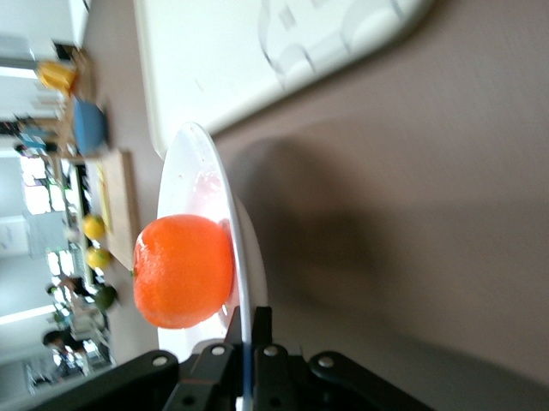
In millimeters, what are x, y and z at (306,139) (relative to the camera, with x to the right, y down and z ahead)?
(18, -40, 200)

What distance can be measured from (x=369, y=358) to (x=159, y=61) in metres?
0.388

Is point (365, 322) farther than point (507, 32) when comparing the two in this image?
Yes

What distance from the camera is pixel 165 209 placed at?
0.291m

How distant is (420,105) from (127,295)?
2.829 ft

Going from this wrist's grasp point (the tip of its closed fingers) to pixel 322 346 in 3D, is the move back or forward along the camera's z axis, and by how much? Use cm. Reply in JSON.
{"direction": "forward", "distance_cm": 4.4}

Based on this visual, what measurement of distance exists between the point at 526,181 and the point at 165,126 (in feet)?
1.223

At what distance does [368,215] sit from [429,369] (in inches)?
2.97

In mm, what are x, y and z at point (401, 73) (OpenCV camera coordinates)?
(54, -58, 143)

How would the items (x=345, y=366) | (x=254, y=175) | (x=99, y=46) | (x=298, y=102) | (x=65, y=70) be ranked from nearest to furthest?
1. (x=345, y=366)
2. (x=298, y=102)
3. (x=254, y=175)
4. (x=99, y=46)
5. (x=65, y=70)

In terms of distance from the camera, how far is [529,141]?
0.356ft

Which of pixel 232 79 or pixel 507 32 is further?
pixel 232 79

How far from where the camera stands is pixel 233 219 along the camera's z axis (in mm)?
153

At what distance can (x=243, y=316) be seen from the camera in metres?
0.132

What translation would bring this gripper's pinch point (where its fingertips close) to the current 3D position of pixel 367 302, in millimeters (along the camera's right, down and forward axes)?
(59, -9, 11)

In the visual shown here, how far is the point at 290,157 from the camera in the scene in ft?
0.704

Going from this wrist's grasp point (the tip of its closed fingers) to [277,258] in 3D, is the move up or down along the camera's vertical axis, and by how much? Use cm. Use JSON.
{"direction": "up", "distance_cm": 2.3}

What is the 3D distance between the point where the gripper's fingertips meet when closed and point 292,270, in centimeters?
6.8

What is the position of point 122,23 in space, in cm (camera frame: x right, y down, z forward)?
(-25.8, -30.7, 54.8)

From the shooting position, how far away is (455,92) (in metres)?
0.126

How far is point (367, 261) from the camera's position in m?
0.171

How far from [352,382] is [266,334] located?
42 mm

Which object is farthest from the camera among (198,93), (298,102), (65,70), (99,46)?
(65,70)

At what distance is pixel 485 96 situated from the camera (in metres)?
0.118

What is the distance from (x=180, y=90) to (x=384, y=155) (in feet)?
0.868

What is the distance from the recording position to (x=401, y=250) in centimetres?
15.4
